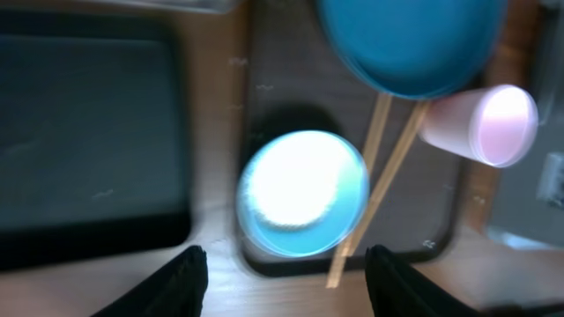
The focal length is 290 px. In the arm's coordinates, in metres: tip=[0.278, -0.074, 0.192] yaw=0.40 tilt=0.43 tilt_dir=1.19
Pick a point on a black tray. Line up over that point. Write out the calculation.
Black tray: pixel (94, 162)
Going straight down, the gripper lands at: (220, 162)
Gap right in the picture ≈ -0.110 m
Gap up in the picture ≈ 0.004 m
Picture right, in the arm's axes = (cos(yaw), sin(yaw)) = (cos(0.40), sin(0.40)) = (0.921, 0.389)
Picture up, in the arm's axes = (-sin(yaw), cos(yaw)) = (-0.389, 0.921)
Move = gap right * picture right + gap up * picture up = -0.110 * (0.921, 0.389) + 0.004 * (-0.389, 0.921) = (-0.103, -0.039) m
Target = tip + move = (0.278, -0.074) + (-0.103, -0.039) = (0.175, -0.113) m
Length of the move = sqrt((-0.103)^2 + (-0.039)^2) = 0.110 m
Lined up to begin with (within 0.02 m)? 0.110 >= 0.02, so no
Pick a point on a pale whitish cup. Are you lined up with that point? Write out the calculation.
Pale whitish cup: pixel (480, 122)
Going straight down, the gripper lands at: (220, 162)
Gap right in the picture ≈ 0.222 m
Gap up in the picture ≈ 0.043 m
Picture right, in the arm's axes = (cos(yaw), sin(yaw)) = (cos(0.40), sin(0.40)) = (0.921, 0.389)
Picture up, in the arm's axes = (-sin(yaw), cos(yaw)) = (-0.389, 0.921)
Move = gap right * picture right + gap up * picture up = 0.222 * (0.921, 0.389) + 0.043 * (-0.389, 0.921) = (0.188, 0.126) m
Target = tip + move = (0.278, -0.074) + (0.188, 0.126) = (0.466, 0.052) m
Length of the move = sqrt(0.188^2 + 0.126^2) = 0.226 m
Lined up (within 0.02 m)? 0.226 >= 0.02, so no
